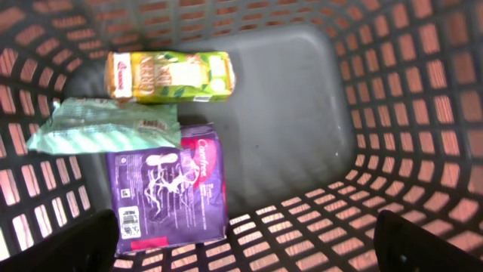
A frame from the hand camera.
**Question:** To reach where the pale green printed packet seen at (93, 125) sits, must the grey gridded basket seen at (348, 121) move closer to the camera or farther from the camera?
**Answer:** closer

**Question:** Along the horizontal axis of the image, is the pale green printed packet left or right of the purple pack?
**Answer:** left

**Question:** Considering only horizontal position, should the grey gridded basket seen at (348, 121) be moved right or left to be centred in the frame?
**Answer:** left

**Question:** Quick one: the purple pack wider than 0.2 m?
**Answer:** no

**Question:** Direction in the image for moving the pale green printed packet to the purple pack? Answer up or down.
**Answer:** down

